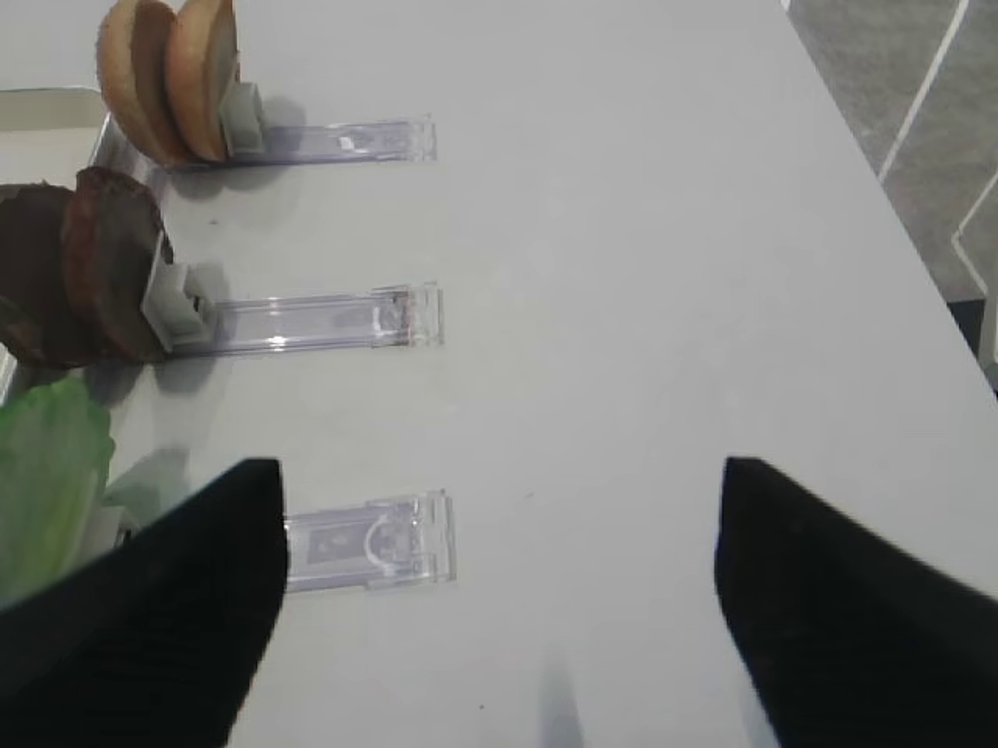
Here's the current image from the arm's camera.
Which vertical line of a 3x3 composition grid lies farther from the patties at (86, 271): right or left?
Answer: Right.
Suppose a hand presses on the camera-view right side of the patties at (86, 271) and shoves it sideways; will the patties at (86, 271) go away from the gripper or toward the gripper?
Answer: Away from the gripper.
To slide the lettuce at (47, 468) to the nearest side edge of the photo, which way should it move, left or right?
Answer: Left.
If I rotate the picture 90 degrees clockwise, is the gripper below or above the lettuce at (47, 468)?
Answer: Below.
